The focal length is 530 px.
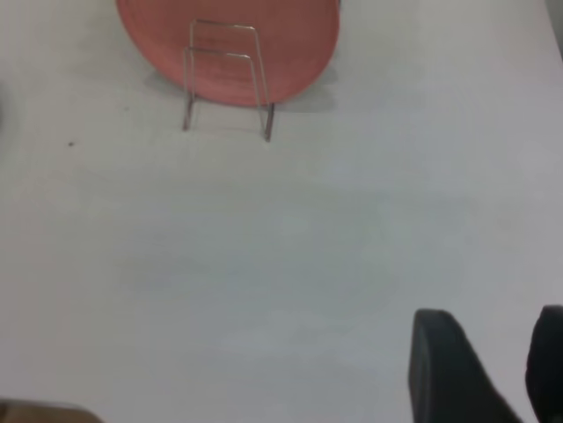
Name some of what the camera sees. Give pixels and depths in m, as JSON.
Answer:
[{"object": "rack", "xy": [227, 79], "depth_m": 0.537}]

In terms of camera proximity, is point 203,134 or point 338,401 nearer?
point 338,401

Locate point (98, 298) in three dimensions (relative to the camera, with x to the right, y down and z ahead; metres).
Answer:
(-0.146, 0.067, 0.442)

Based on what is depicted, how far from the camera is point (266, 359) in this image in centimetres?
41.7

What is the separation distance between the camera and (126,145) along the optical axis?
1.720 ft

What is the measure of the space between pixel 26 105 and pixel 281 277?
1.045 feet

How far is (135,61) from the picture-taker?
1.915 feet

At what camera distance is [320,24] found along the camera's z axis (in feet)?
1.61

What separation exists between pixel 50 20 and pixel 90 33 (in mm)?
52

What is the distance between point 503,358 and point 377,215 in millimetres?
155

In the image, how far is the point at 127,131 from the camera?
1.751ft

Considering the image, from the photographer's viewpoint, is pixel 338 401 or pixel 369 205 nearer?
pixel 338 401

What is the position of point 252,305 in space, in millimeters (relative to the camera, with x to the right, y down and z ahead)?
(-20, 74, 441)

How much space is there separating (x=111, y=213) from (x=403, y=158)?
28.1cm

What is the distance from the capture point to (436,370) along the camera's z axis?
0.319 ft

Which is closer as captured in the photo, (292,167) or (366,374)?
(366,374)

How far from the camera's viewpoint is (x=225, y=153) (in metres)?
0.52

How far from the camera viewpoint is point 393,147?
530 mm
